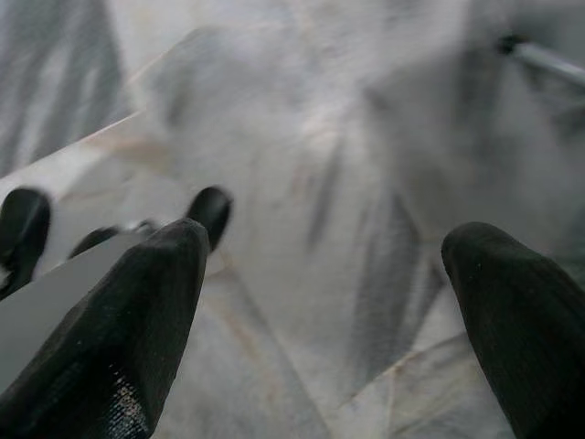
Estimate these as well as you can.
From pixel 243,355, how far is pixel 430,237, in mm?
about 390 mm
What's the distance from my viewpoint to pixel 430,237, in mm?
about 671 mm
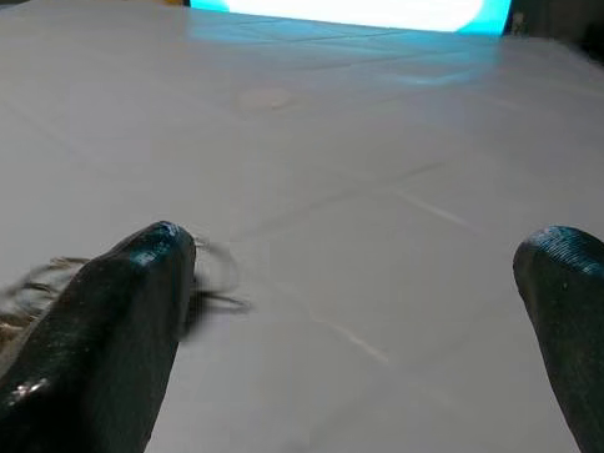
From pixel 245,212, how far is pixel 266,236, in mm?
about 25 mm
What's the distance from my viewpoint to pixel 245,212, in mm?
about 277 mm
